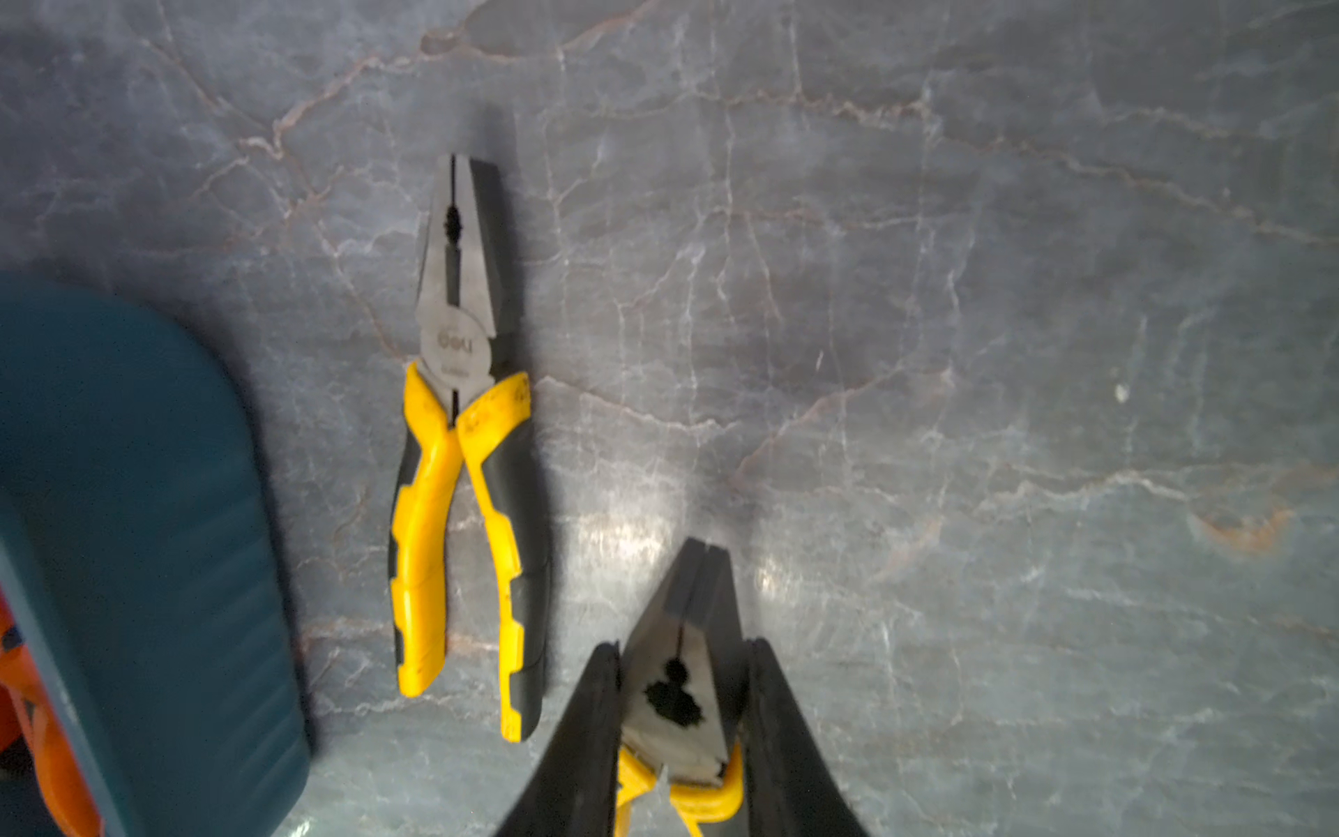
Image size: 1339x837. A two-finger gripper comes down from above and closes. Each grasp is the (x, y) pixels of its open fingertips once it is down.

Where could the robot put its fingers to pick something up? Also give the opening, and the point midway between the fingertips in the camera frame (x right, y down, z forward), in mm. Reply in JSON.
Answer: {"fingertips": [[384, 457], [582, 503]], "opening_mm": 69, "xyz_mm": [-61, 22, 149]}

